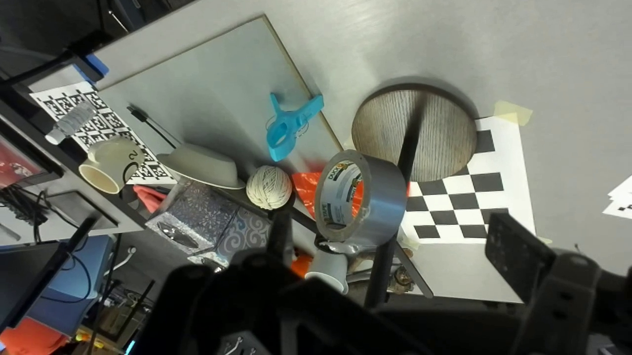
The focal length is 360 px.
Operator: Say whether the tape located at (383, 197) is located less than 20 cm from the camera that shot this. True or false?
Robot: false
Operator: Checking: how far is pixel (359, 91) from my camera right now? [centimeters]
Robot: 49.0
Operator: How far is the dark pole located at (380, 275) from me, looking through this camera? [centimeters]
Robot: 36.5
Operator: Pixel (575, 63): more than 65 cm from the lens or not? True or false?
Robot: false
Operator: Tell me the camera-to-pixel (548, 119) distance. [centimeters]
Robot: 43.6
